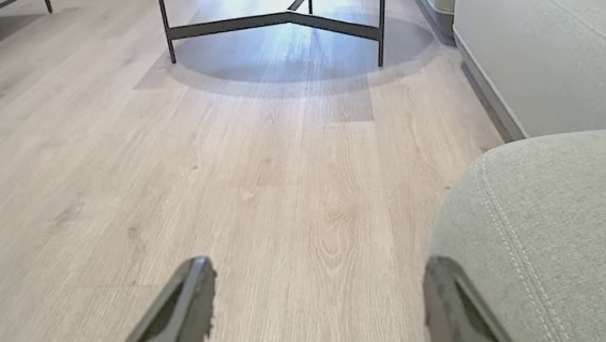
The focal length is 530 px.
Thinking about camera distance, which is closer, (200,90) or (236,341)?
(236,341)

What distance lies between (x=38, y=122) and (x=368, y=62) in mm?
1009

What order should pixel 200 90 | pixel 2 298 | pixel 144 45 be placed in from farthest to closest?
pixel 144 45, pixel 200 90, pixel 2 298

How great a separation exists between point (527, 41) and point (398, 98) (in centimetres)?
47.6

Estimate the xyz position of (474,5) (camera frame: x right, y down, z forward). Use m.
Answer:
(0.456, -0.436, 1.401)

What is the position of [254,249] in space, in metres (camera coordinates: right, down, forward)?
(-0.086, 0.140, 0.939)

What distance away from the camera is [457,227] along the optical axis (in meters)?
0.475

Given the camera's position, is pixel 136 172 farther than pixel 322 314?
Yes

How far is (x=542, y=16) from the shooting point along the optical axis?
961 mm

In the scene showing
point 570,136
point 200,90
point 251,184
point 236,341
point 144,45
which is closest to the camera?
point 570,136

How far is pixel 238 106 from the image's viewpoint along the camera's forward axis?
1.491 meters

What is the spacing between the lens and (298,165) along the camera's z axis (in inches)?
46.45

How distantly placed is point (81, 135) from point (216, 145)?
0.402 meters

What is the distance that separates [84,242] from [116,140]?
0.431m

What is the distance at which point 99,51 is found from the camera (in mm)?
2078

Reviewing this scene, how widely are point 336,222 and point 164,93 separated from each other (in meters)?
0.873

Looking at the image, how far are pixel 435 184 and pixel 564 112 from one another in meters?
0.313

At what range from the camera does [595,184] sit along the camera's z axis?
405mm

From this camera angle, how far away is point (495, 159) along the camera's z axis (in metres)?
0.493

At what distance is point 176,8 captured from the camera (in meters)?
2.599

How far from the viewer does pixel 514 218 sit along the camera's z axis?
0.404 m

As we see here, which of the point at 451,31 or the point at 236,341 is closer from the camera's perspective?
the point at 236,341

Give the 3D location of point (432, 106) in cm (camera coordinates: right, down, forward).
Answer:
(33.8, -16.7, 138.2)
